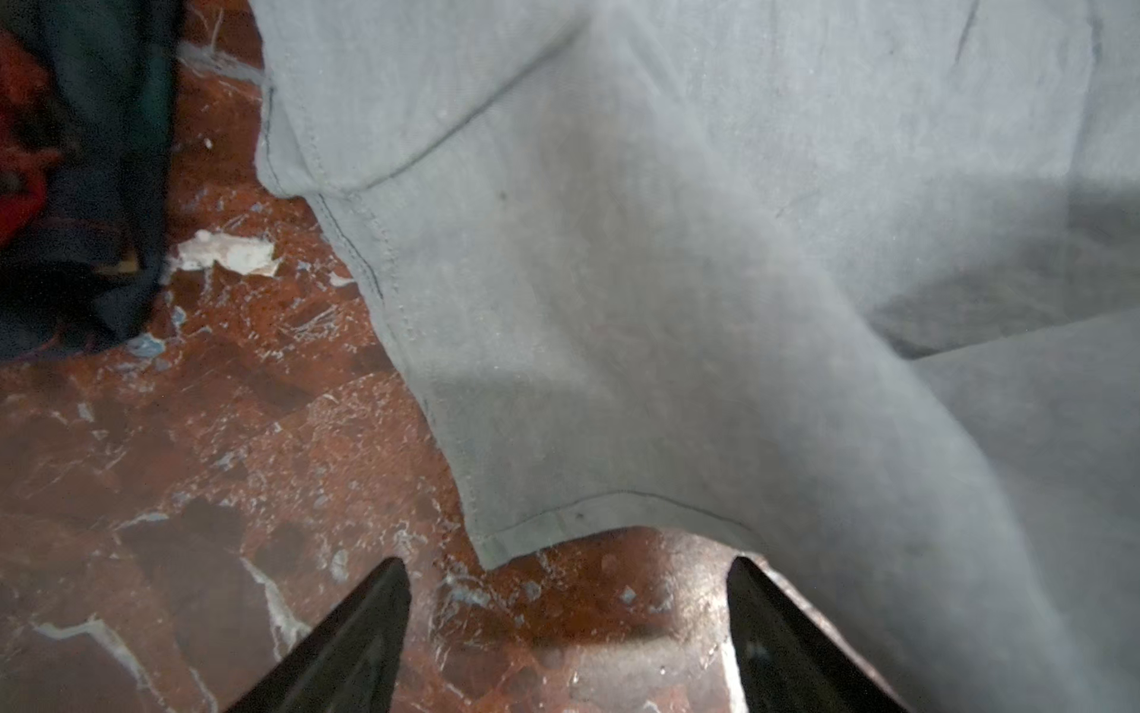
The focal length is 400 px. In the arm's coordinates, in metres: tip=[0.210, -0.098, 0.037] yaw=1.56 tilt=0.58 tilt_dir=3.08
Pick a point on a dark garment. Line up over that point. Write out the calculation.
Dark garment: pixel (104, 211)
Where the gripper would land: (560, 542)
Gap right in the image ≈ -0.125 m
Gap up in the image ≈ 0.089 m
Image right, in the arm's axes = (cos(yaw), sin(yaw)) = (cos(1.56), sin(1.56)) = (0.011, 1.000)
Image up, in the arm's axes = (-sin(yaw), cos(yaw)) = (-1.000, 0.011)
Move = gap right × image right + gap up × image up = -0.125 × (0.011, 1.000) + 0.089 × (-1.000, 0.011) = (-0.090, -0.124) m
Goal = tip + move = (0.210, -0.098) + (-0.090, -0.124) = (0.120, -0.222) m
Length of the move = √((-0.090)² + (-0.124)²) = 0.153 m
Lined up to begin with (within 0.02 m)? 0.153 ≥ 0.02, so no
